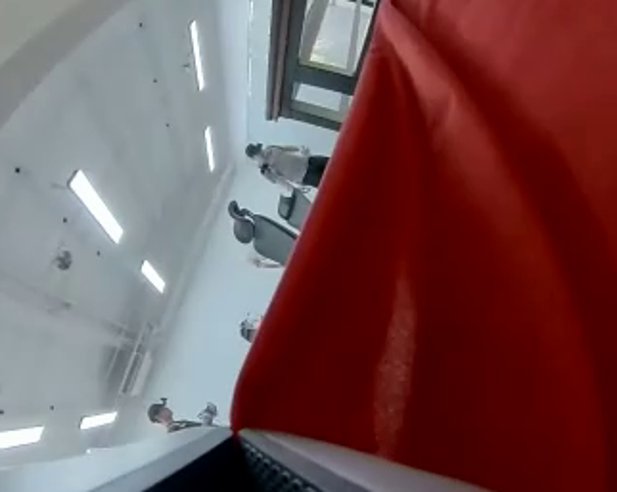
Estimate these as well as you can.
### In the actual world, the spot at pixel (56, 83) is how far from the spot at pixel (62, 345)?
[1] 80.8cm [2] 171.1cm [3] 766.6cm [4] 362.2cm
4

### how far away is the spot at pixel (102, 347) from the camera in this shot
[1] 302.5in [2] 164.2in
2

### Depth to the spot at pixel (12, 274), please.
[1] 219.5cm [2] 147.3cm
1

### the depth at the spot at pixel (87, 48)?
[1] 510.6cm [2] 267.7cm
2

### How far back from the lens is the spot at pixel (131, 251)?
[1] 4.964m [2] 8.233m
1

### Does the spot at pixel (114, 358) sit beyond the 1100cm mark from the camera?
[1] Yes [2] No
2

